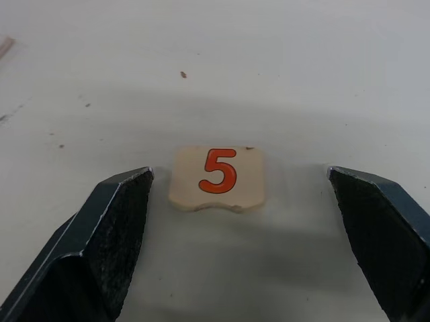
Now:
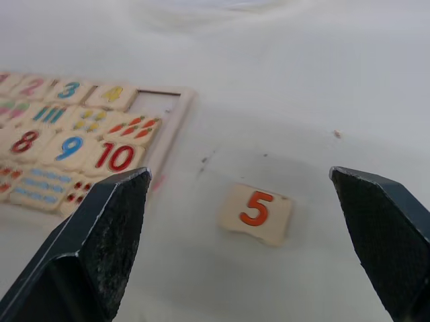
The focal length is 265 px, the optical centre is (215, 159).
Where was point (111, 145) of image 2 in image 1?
out of view
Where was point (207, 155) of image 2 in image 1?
[13, 112]
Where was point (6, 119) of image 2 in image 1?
out of view
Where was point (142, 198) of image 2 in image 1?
on the gripper
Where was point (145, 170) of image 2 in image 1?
on the gripper
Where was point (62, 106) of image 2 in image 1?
out of view
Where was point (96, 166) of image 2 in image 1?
out of view
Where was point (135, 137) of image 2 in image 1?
out of view
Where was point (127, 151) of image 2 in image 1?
out of view
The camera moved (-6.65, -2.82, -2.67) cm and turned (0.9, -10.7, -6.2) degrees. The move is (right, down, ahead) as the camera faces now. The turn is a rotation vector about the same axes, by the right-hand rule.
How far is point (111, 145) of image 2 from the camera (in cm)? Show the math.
Match in image 1: out of view, so can't triangulate
Depth ~ 17.8 cm
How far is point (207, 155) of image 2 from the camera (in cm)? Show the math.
Match in image 1: (13, 112)
Lens distortion: small
Without the rotation = (13, 112) rotated by (-0.9, 10.7, 6.2) degrees = (88, 105)
Parallax in x = 88 - 207 = -119 px
Pixels from centre = 88 - 215 = -127 px
Depth = (focal length * move right - pixels from centre * move ahead) / parallax = (265 * (-6.65) - (-127) * (-2.67)) / (-119) = (-1762.25 - 339.09) / (-119) = -2101.34 / (-119) = 17.7 cm
